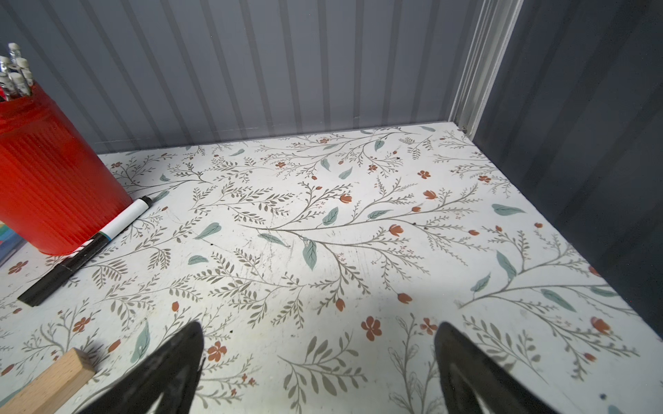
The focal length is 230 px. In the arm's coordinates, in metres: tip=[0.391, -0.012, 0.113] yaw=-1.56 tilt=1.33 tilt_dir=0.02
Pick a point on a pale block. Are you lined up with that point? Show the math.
Pale block: at (47, 380)
Going straight down, the gripper lands at: (326, 399)
Gap right in the picture ≈ -0.210 m
Gap up in the picture ≈ 0.014 m
Picture right, in the arm's axes = (cos(yaw), sin(yaw)) = (cos(-1.56), sin(-1.56)) = (0.011, -1.000)
Picture up, in the arm's axes = (-sin(yaw), cos(yaw)) = (1.000, 0.011)
Move = gap right × picture right + gap up × picture up = -0.210 × (0.011, -1.000) + 0.014 × (1.000, 0.011) = (0.012, 0.210) m
New position = tip + move = (0.391, -0.012) + (0.012, 0.210) = (0.403, 0.198) m
Length of the move = √(0.012² + 0.210²) = 0.210 m
Lined up (within 0.02 m)? 0.210 ≥ 0.02, so no
